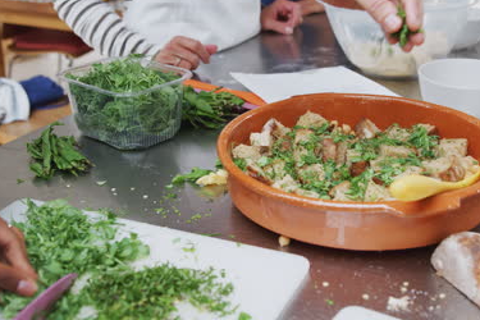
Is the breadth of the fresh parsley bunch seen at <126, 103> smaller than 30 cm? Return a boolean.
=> true
